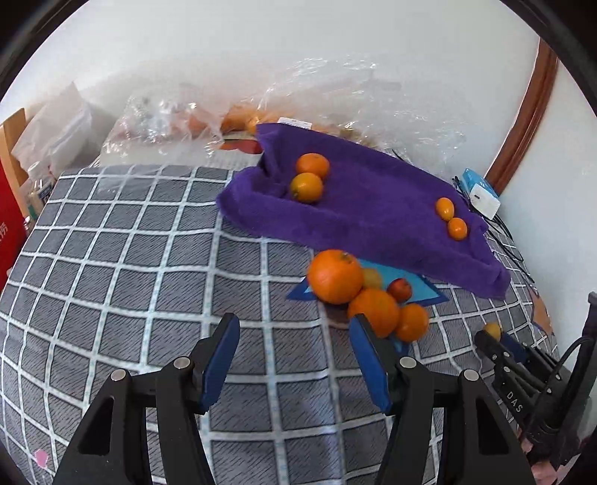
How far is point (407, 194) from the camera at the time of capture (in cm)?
32.1

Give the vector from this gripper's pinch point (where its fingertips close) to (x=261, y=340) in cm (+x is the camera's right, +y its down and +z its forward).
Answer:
(-2.2, 2.0, 1.5)

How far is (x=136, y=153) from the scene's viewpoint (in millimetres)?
217

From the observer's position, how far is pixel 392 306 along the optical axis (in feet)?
0.509

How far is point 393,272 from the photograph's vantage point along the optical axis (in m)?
0.212

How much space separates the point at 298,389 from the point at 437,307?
165mm

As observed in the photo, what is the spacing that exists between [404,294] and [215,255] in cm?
16.2

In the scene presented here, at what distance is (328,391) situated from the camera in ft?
0.418

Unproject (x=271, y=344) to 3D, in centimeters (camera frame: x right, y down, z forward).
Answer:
(-1.6, 5.7, 14.5)

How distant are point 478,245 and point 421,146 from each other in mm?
255

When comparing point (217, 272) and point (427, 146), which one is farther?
point (427, 146)

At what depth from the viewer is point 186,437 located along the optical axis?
0.041m

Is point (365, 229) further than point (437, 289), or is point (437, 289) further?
point (437, 289)

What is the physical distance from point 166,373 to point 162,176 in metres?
0.228

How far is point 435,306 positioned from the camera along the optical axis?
200 millimetres

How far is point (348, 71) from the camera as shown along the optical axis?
0.298m

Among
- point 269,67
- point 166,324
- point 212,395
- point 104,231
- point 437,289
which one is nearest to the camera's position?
point 212,395

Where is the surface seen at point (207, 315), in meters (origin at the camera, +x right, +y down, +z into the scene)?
(-0.059, 0.039, 0.144)

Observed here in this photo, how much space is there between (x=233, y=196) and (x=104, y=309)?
0.145 meters

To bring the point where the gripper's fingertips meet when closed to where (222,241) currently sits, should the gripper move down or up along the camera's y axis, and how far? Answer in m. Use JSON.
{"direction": "up", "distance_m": 0.049}

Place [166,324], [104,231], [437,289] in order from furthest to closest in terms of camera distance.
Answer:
[437,289], [104,231], [166,324]

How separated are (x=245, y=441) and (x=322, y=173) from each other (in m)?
0.266

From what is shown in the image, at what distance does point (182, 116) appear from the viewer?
9.60 inches

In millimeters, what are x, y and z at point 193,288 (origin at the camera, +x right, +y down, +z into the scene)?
(-73, 21, 153)

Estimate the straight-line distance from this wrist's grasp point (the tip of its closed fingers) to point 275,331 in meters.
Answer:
0.030

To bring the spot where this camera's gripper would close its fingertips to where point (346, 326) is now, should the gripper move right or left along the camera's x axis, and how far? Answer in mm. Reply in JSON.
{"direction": "right", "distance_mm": 39}

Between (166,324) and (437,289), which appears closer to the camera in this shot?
(166,324)
